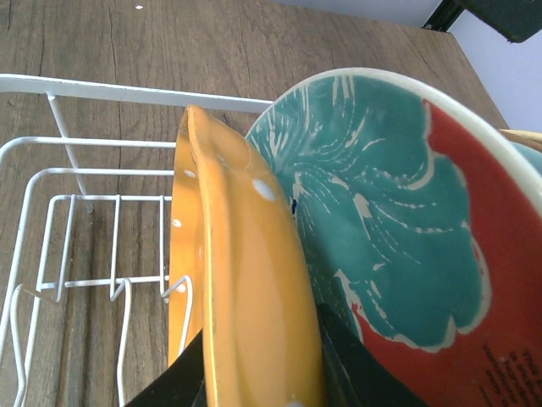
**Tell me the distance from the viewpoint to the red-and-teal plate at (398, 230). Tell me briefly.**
The red-and-teal plate at (398, 230) sits 9.6 centimeters from the camera.

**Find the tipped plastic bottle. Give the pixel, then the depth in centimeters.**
I can't find the tipped plastic bottle in this picture.

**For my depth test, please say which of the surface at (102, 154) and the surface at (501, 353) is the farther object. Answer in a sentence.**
Comparing the surface at (501, 353) and the surface at (102, 154), the more distant object is the surface at (102, 154).

